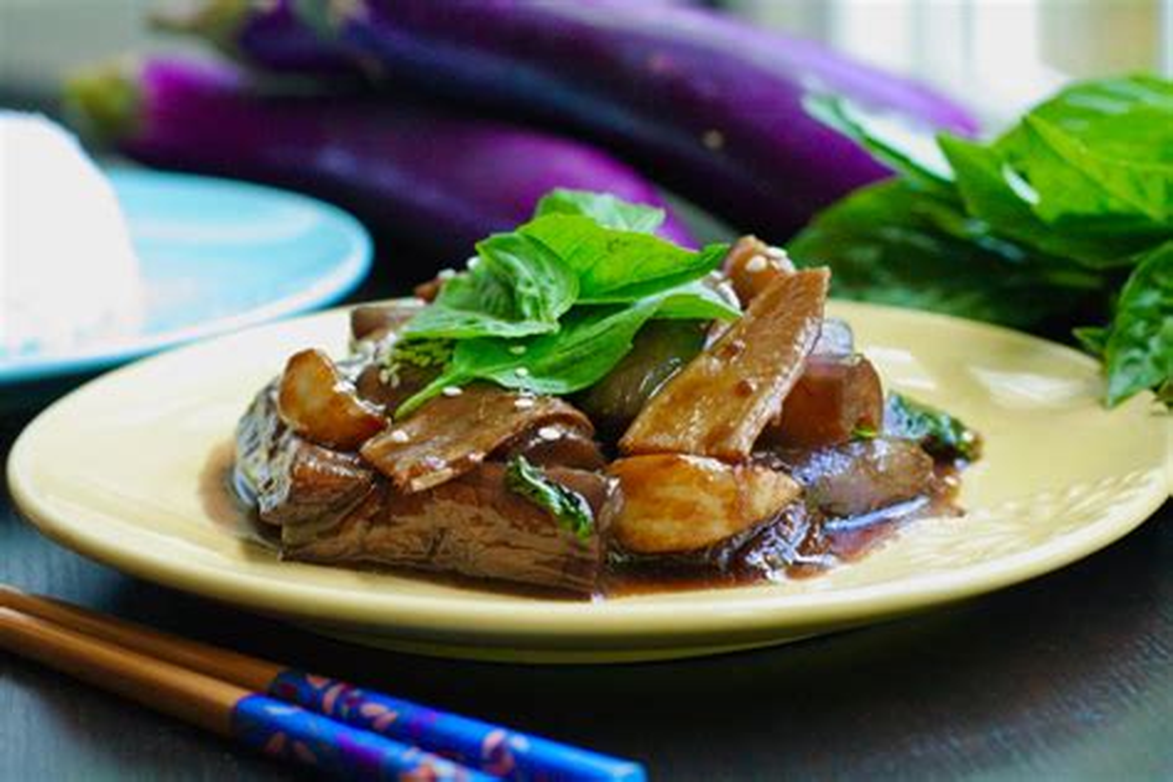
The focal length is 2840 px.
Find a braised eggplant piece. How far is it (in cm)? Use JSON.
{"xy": [468, 533], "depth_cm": 55.8}
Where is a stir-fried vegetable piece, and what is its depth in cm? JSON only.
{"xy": [461, 434], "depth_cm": 56.7}
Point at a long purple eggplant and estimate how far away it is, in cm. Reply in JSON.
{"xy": [350, 149], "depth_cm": 99.7}
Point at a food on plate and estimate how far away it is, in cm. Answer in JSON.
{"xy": [592, 421], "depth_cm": 59.0}
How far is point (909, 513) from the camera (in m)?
0.60
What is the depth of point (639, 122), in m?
0.94
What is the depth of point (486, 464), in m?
0.56
